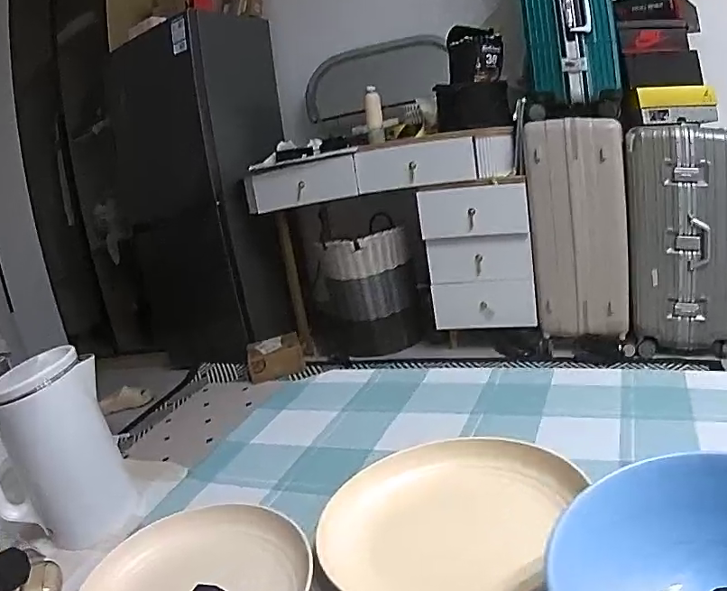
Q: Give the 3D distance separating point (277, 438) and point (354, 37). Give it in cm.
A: 250 centimetres.
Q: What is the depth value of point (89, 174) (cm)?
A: 286 centimetres.
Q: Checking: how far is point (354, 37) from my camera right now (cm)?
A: 259 centimetres.
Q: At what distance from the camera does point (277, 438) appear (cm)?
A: 58 centimetres.
